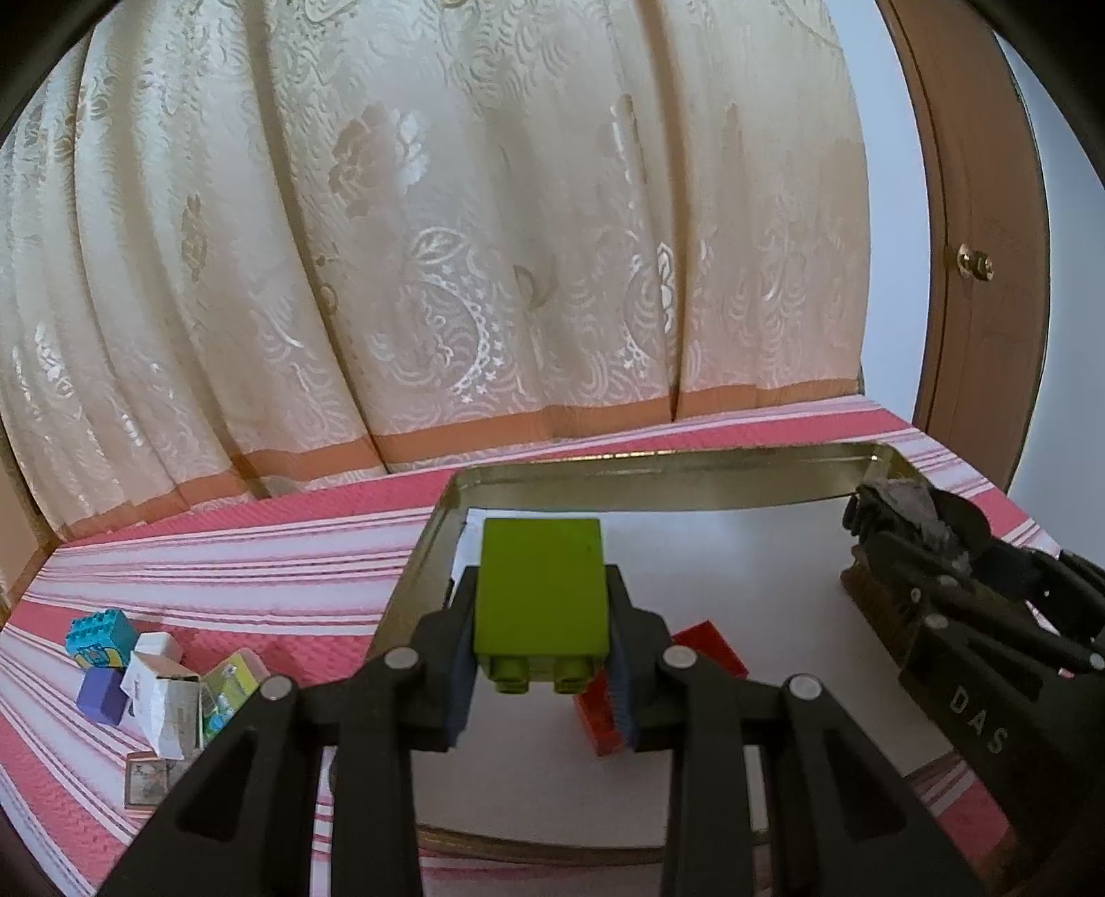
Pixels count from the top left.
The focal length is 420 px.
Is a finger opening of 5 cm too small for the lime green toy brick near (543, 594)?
No
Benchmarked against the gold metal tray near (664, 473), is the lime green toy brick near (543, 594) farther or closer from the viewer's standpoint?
Closer
